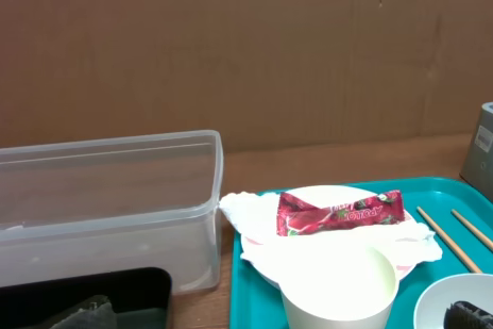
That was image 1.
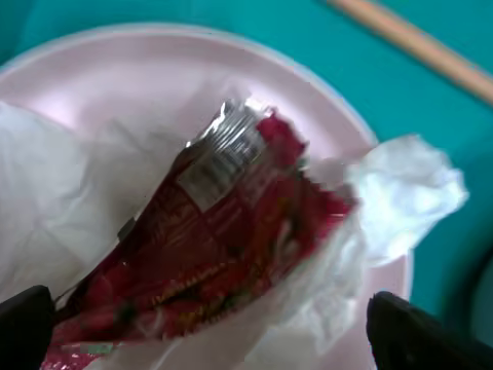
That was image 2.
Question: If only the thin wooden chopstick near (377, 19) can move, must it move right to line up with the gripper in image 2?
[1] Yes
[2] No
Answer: 2

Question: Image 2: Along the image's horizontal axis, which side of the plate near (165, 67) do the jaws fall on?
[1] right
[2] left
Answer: 1

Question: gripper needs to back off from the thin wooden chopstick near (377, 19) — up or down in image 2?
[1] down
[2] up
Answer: 1

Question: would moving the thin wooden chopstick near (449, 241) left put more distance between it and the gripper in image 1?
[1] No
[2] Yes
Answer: 1

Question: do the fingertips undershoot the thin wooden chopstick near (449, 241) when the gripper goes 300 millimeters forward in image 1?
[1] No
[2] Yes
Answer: 1

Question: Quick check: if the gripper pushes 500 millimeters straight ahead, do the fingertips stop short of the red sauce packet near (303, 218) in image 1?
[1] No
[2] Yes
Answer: 1

